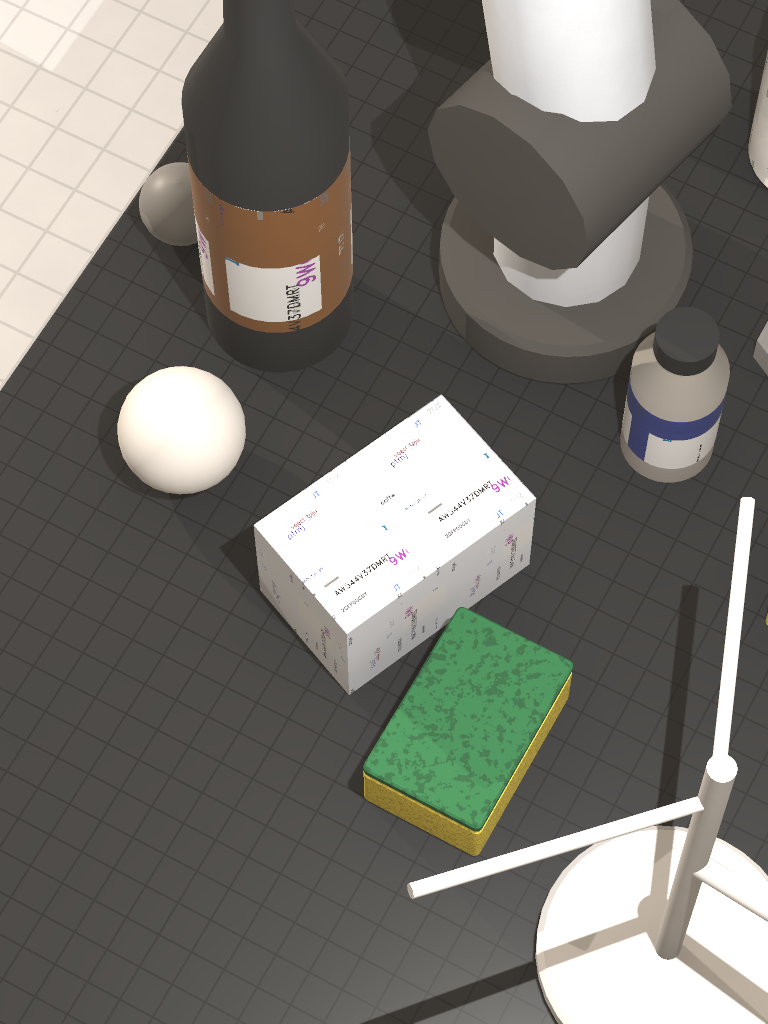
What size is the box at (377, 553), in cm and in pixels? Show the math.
Real span ~ 13.2 cm
Endpoints: (286, 620), (503, 463)
Span in pixels = sqrt((503 - 286)**2 + (620 - 463)**2) = 268 px
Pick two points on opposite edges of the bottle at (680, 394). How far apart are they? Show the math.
Real span ~ 4.6 cm
Endpoints: (628, 385), (723, 403)
Span in pixels = sqrt((723 - 628)**2 + (403 - 385)**2) = 97 px
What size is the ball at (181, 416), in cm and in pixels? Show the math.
Real span ~ 6.2 cm
Endpoints: (181, 366), (181, 493)
Span in pixels = 493 - 366 = 127 px
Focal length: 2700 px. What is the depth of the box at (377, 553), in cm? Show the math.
Distance from the camera = focal length * real span / span in pixels = 2700 * 13.2 / 268 = 133.0 cm
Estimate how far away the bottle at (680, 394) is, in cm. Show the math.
Distance from the camera = focal length * real span / span in pixels = 2700 * 4.6 / 97 = 128.0 cm
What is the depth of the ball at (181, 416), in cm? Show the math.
Distance from the camera = focal length * real span / span in pixels = 2700 * 6.2 / 127 = 131.8 cm
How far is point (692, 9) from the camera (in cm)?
147.5
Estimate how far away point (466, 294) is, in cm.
135.4
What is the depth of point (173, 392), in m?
1.297
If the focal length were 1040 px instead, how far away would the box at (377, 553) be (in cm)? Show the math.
Distance from the camera = focal length * real span / span in pixels = 1040 * 13.2 / 268 = 51.2 cm
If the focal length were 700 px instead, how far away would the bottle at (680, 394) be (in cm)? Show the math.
Distance from the camera = focal length * real span / span in pixels = 700 * 4.6 / 97 = 33.2 cm
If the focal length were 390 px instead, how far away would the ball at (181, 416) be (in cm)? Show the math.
Distance from the camera = focal length * real span / span in pixels = 390 * 6.2 / 127 = 19.0 cm
